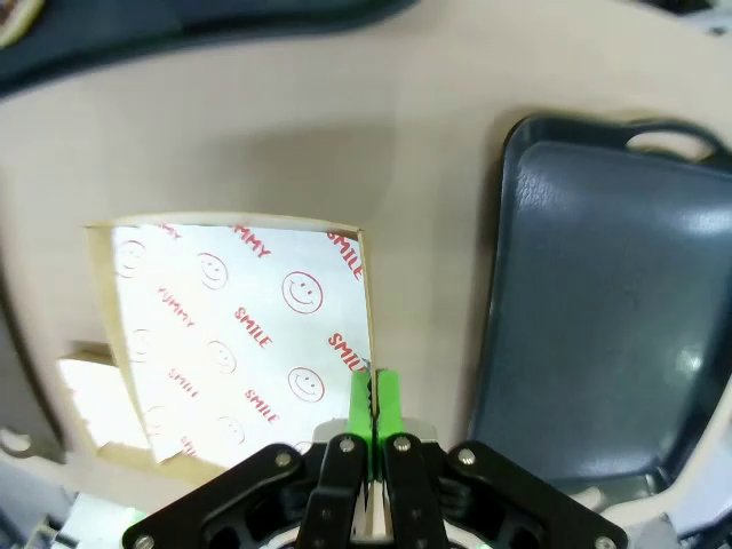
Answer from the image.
How far apart are the point at (566, 148) and the point at (156, 406) in real space, point to point? Tell me briefly. Answer: About 29.7 centimetres, straight-line.
Judging by depth only, is the point at (566, 148) nearer to the viewer than the paper-lined cardboard box located at (228, 343)? Answer: no
Answer this for the image: the point at (156, 406) closer to the camera than the point at (697, 183)? Answer: yes
What is the Euclidean distance between the point at (697, 183) and the paper-lined cardboard box located at (228, 343)? Tell me briefly. Answer: roughly 35.4 centimetres
Please report the distance between the lens and the point at (602, 532). Tell me briefly. Answer: About 6.5 centimetres.
Work out how far the point at (443, 205) is from the camera's viewpoint. Tell me briefly. Answer: It's roughly 28.5 centimetres from the lens.
The point at (559, 482) is it farther from camera than the point at (181, 206)? Answer: yes
Distance, the point at (181, 206) to the point at (602, 532)? Tell me briefly. Answer: 31.8 centimetres
